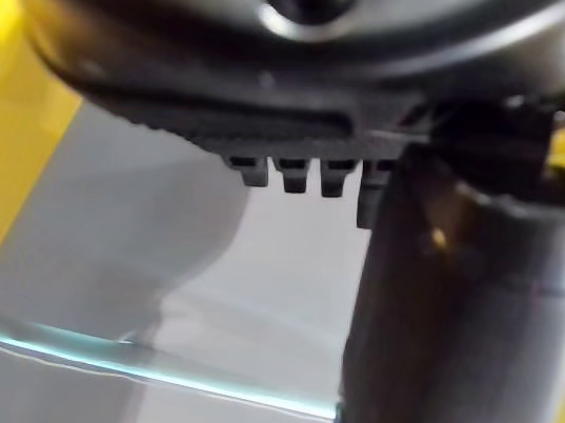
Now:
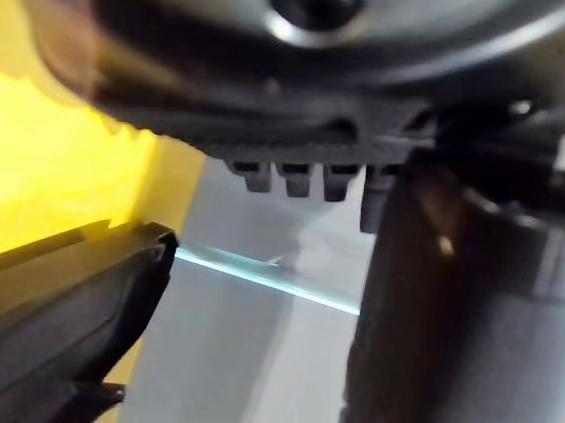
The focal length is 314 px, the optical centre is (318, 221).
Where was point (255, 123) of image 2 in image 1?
on the gripper
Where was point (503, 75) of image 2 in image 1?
on the gripper
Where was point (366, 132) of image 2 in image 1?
on the gripper
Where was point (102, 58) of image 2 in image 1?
moved
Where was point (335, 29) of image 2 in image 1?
moved
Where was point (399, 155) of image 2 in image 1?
on the gripper
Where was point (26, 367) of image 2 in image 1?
out of view
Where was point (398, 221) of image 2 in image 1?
on the gripper
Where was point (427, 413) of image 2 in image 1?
on the gripper
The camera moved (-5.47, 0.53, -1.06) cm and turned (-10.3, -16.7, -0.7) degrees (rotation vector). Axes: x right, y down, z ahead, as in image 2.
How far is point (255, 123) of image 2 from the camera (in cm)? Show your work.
Match in image 1: it moves with the camera, so can't triangulate
Depth by eye ≈ 5.8 cm
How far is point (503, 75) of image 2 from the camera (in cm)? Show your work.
Match in image 1: it moves with the camera, so can't triangulate
Depth by eye ≈ 4.4 cm
